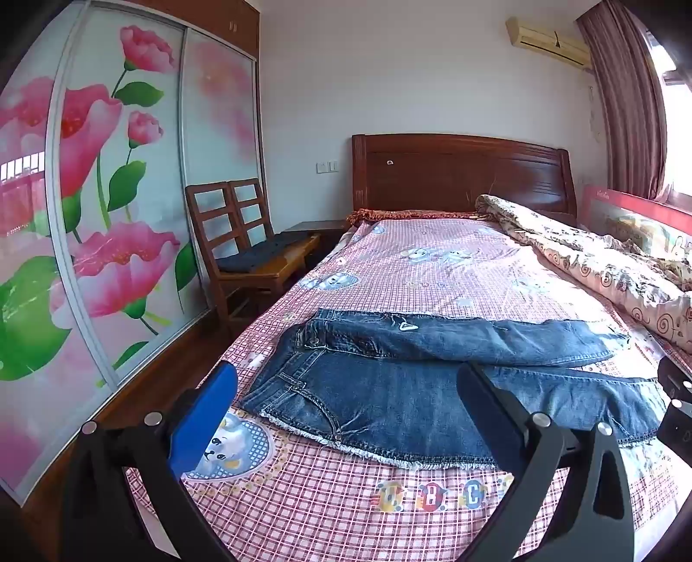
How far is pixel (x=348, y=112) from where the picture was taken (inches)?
Around 67.8 inches.
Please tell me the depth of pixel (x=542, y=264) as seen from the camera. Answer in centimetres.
Around 84.9 centimetres.
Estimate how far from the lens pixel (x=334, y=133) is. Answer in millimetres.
Around 1808 millimetres.
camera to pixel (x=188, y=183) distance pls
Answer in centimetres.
Around 126.1 centimetres.
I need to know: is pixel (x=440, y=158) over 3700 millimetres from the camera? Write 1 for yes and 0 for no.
0
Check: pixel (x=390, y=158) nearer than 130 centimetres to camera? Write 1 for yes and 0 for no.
0
